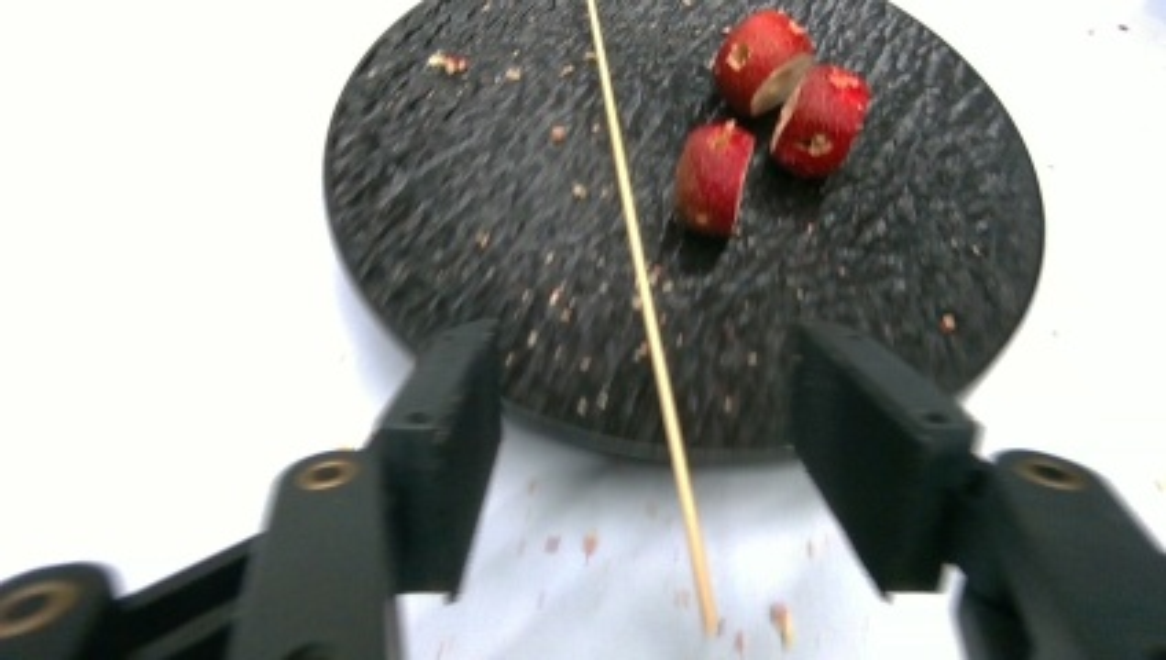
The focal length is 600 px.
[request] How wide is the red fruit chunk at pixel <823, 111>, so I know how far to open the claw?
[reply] 0.021 m
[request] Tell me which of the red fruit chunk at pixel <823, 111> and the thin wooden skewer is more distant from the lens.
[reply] The red fruit chunk
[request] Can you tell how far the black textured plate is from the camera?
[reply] 0.168 m
